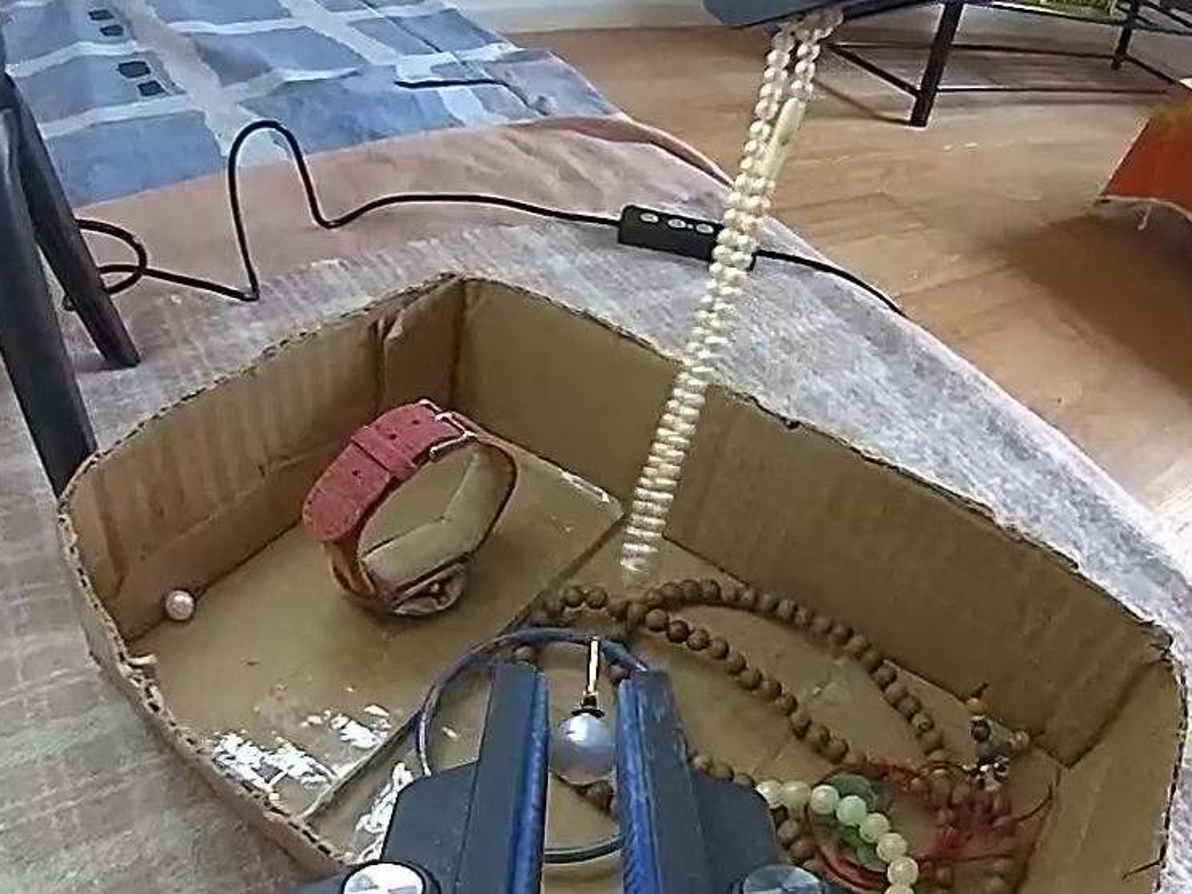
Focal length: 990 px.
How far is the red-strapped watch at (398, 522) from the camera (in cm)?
27.5
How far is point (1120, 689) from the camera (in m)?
0.246
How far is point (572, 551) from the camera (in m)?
0.313
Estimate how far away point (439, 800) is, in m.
0.095
